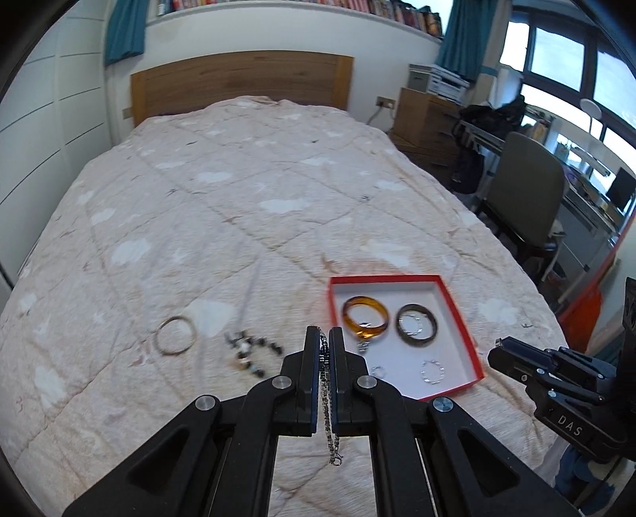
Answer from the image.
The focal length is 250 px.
**Work out how far the wooden headboard at <243, 86> is from the camera's viewpoint. I need it in millimeters. A rough figure will do. Answer in a sentence.**
The depth is 1201 mm.

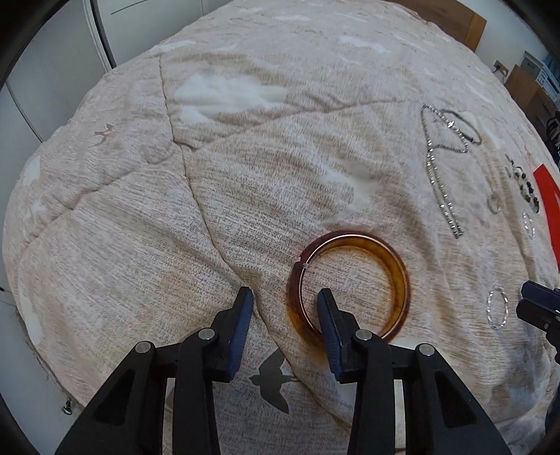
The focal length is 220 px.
**Work out how far the beige quilt at <140, 209> is from the camera's viewpoint. I need it in millimeters. A rough figure will do. Answer in a sentence.**
The depth is 119 mm.

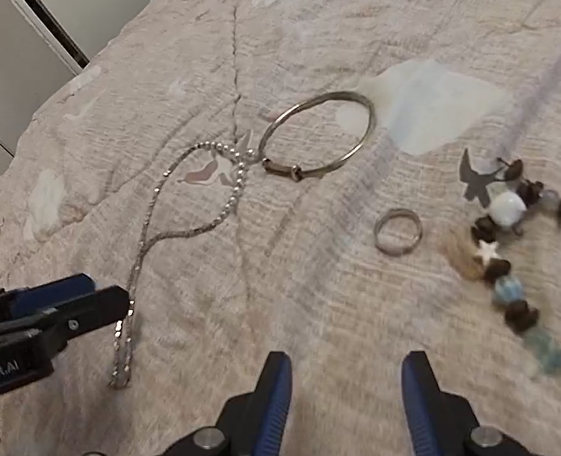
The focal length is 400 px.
**Work out how far the spot at pixel <91, 218> is from the camera's viewpoint. I need it in millimeters. A rough figure will do. Answer in a sentence.**
The depth is 280 mm.

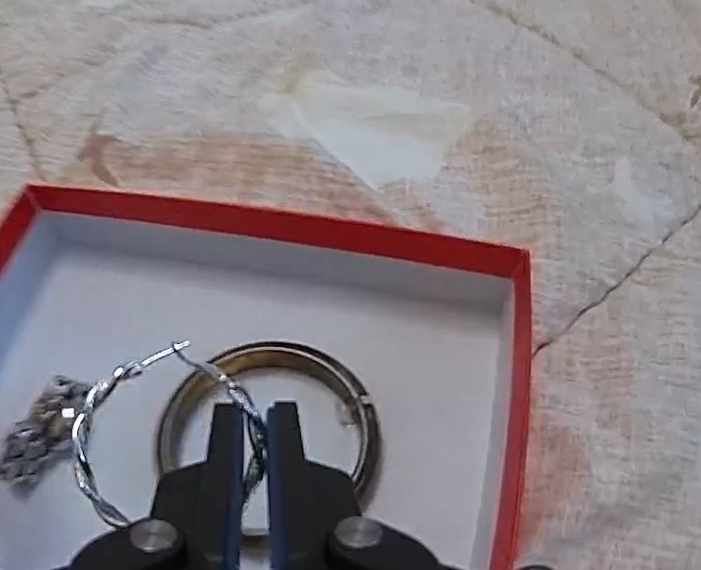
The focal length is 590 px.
**Work out how far the spot at pixel <577, 261> is from the camera's viewpoint. I need it in millimeters. A rough figure will do. Answer in a sentence.**
The depth is 229 mm.

